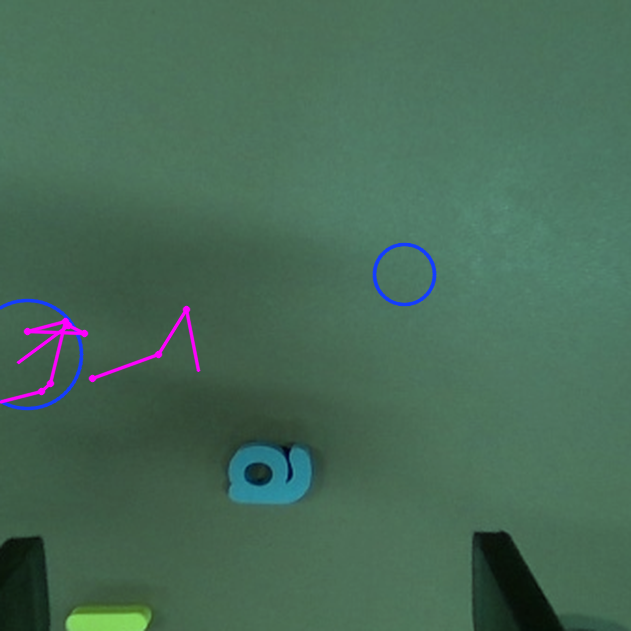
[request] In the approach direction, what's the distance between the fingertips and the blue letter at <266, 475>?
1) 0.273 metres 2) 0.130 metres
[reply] 2
